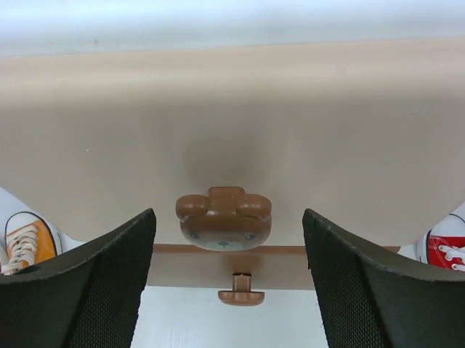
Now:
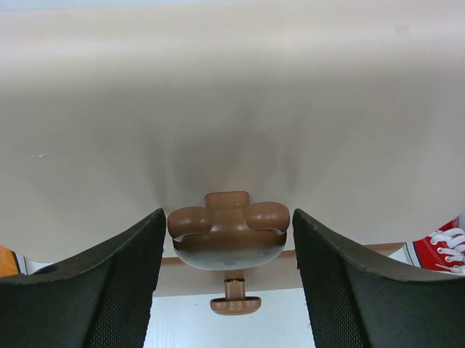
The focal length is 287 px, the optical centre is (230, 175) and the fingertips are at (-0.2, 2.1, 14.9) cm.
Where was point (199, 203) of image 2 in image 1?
[203, 193]
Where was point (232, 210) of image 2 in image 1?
[225, 201]
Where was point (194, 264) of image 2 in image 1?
[195, 242]
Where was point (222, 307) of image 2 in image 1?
[228, 297]
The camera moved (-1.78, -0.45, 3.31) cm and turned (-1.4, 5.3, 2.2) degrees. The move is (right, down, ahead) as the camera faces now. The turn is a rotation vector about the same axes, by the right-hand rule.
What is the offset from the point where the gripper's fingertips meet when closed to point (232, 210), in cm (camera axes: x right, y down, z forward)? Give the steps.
Match in image 1: (225, 201)
Lens distortion: small
With the camera's turn undone = (225, 201) rotated by (1.4, -5.3, -2.2) degrees = (199, 195)
Shift in x = 199 - 232 = -33 px
Pixels from centre = 199 - 230 = -31 px
Depth = (focal length * move right - pixels from centre * move ahead) / shift = (287 * (-1.78) - (-31) * 3.31) / (-33) = (-510.86 - (-102.61)) / (-33) = -408.25 / (-33) = 12.4 cm
Right of the camera = (x - centre x) * depth / focal length = (232 - 230) * 12.4 / 287 = 0.1 cm
Down from the camera = (y - centre y) * depth / focal length = (210 - 175) * 12.4 / 287 = 1.5 cm
From the fingertips = (right, down, depth) - fingertips = (0.1, 1.5, 12.4) - (-0.2, 2.1, 14.9) = (0.3, -0.6, -2.5) cm
Between the fingers? no
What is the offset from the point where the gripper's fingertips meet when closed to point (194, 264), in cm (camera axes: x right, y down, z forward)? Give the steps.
Match in image 1: (195, 242)
Lens distortion: small
With the camera's turn undone = (195, 242) rotated by (1.4, -5.3, -2.2) degrees = (170, 237)
Shift in y = 237 - 264 = -27 px
Pixels from centre = 237 - 175 = 62 px
Depth = (focal length * move down - pixels from centre * move ahead) / shift = (287 * (-0.45) - 62 * 3.31) / (-27) = (-129.15 - 205.22) / (-27) = -334.37 / (-27) = 12.4 cm
Right of the camera = (x - centre x) * depth / focal length = (194 - 230) * 12.4 / 287 = -1.6 cm
Down from the camera = (y - centre y) * depth / focal length = (264 - 175) * 12.4 / 287 = 3.8 cm
From the fingertips = (right, down, depth) - fingertips = (-1.6, 3.8, 12.4) - (-0.2, 2.1, 14.9) = (-1.4, 1.7, -2.5) cm
Between the fingers? maybe
